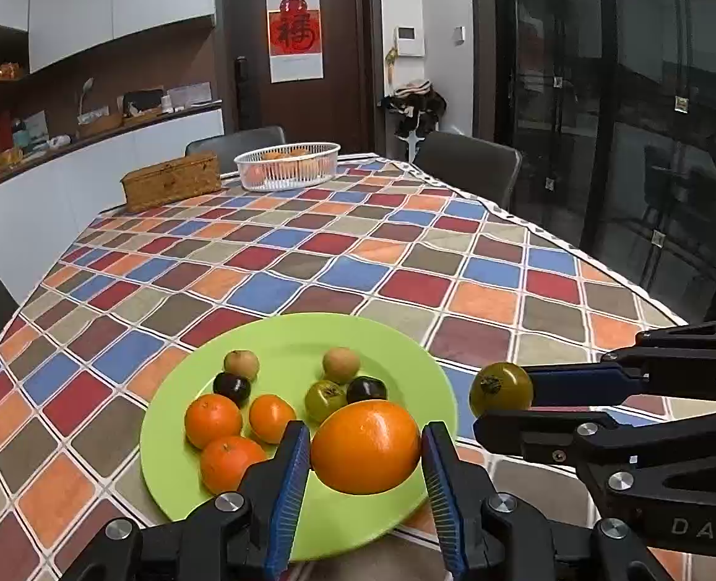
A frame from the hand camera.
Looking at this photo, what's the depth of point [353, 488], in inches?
~4.4 inches

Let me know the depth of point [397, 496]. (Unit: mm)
~185 millimeters

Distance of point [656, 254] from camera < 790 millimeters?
no

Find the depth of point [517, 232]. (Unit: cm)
~56.8 centimeters

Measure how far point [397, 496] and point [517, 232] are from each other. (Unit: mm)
~495 millimeters

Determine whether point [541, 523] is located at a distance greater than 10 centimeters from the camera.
no

